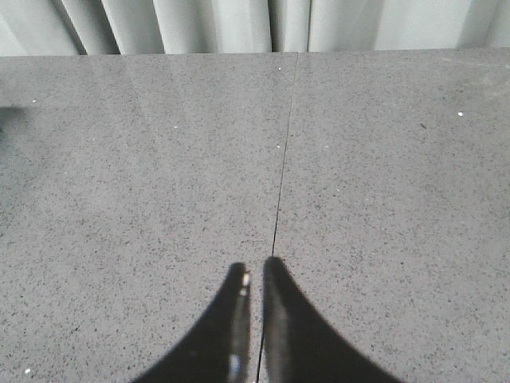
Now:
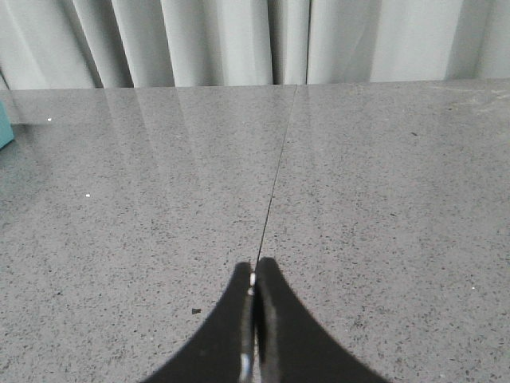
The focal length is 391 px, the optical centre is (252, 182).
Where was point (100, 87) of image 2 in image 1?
[84, 54]
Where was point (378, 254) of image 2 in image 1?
[387, 284]
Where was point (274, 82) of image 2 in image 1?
[273, 48]
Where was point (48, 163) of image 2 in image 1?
[41, 163]
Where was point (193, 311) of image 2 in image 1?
hidden
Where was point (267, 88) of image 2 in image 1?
[266, 58]
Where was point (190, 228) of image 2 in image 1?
[198, 250]
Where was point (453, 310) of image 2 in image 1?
[458, 351]
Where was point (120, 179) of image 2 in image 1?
[120, 185]
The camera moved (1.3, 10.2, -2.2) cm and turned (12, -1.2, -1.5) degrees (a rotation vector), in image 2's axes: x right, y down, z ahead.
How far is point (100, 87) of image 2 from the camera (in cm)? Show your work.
Same point in image 1: (84, 54)
Lens distortion: small
With the camera's turn undone = (84, 54) rotated by (-12, 1.2, 1.5) degrees = (103, 137)
Disparity in y = 137 - 87 = 50 px
Pixels from centre = 137 - 182 = -45 px
Depth = (focal length × move down - pixels from centre × move ahead) / disparity = (391 × 10.2 - (-45) × (-2.2)) / 50 = (3988.2 - 99) / 50 = 3889.2 / 50 = 77.8 cm
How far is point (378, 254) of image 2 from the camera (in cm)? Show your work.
Same point in image 1: (387, 284)
Lens distortion: small
With the camera's turn undone = (387, 284) rotated by (-12, 1.2, 1.5) degrees = (404, 383)
Disparity in y = 383 - 254 = 129 px
Pixels from centre = 383 - 182 = 201 px
Depth = (focal length × move down - pixels from centre × move ahead) / disparity = (391 × 10.2 - 201 × (-2.2)) / 129 = (3988.2 - (-442.2)) / 129 = 4430.4 / 129 = 34.3 cm
